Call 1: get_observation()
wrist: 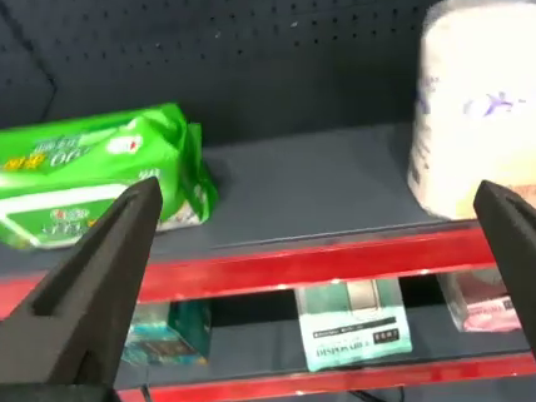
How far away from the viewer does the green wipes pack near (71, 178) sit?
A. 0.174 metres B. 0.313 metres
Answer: B
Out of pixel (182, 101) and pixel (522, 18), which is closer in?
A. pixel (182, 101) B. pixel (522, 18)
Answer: B
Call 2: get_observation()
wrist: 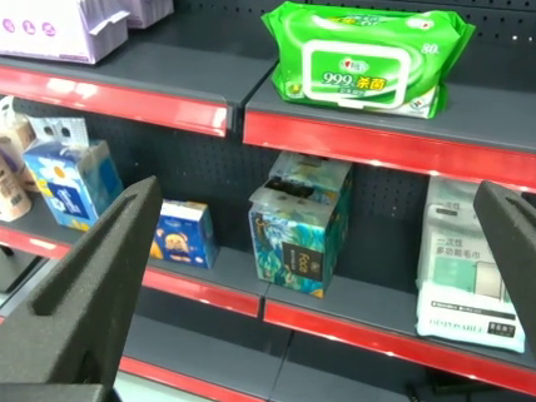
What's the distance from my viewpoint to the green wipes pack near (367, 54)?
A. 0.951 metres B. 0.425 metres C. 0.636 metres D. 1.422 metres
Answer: B
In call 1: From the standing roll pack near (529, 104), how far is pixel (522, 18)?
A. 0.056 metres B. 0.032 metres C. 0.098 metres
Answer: A
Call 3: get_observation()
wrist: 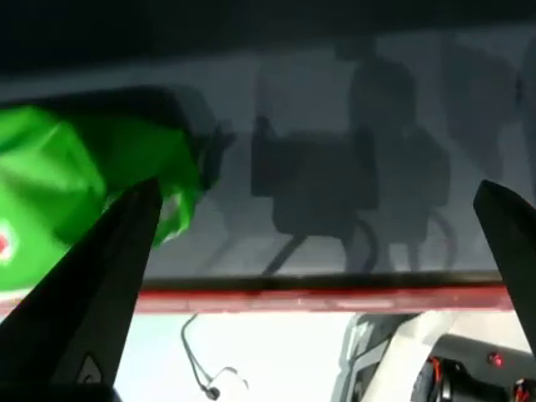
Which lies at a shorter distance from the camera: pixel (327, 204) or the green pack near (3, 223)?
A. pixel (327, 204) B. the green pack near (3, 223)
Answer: B
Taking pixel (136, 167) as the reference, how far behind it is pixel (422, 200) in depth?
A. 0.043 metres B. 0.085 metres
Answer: A
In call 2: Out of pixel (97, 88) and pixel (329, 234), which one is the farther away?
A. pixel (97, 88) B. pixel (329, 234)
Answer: B
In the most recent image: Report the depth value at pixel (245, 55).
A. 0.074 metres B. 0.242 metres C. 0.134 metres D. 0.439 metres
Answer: B
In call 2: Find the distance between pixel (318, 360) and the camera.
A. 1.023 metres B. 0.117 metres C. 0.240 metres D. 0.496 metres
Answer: A
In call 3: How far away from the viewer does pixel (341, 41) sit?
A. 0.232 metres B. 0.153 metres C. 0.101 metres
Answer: A
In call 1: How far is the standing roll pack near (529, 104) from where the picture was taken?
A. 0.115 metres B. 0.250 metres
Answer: B
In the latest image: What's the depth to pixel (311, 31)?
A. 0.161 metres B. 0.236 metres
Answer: B
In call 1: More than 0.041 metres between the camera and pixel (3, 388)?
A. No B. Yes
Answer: B
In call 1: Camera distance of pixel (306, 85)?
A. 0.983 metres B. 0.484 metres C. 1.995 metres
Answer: B
